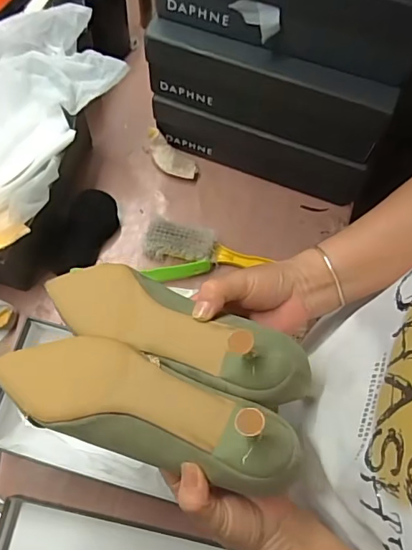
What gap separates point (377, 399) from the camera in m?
0.322

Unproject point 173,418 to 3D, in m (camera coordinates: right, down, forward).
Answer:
(-0.024, 0.104, 0.332)

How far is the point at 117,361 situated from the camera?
1.148 feet

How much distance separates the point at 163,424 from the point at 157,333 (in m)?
0.075

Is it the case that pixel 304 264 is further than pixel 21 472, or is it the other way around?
pixel 21 472

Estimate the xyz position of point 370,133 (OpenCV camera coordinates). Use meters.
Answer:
(0.190, -0.159, 0.606)

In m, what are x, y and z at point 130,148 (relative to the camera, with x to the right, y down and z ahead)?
(-0.121, -0.187, 0.768)

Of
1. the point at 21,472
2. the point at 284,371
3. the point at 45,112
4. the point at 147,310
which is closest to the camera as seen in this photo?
the point at 284,371

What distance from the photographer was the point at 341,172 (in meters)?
0.676

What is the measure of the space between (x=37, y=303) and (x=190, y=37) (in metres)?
0.382

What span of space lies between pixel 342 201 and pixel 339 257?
328 millimetres

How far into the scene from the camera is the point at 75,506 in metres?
0.564

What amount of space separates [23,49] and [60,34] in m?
0.051

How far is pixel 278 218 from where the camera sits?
0.730 meters

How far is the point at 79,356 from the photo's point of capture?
1.161ft

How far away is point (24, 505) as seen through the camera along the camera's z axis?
533 millimetres

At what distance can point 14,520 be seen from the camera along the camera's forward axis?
533mm

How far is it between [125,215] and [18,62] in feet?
0.753

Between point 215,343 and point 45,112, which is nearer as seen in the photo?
point 215,343

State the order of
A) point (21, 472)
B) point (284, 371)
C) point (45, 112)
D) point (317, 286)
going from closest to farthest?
point (284, 371) < point (317, 286) < point (21, 472) < point (45, 112)

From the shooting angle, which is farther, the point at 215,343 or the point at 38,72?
the point at 38,72

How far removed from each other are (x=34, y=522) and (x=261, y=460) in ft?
1.185

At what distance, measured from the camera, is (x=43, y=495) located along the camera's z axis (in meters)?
0.570
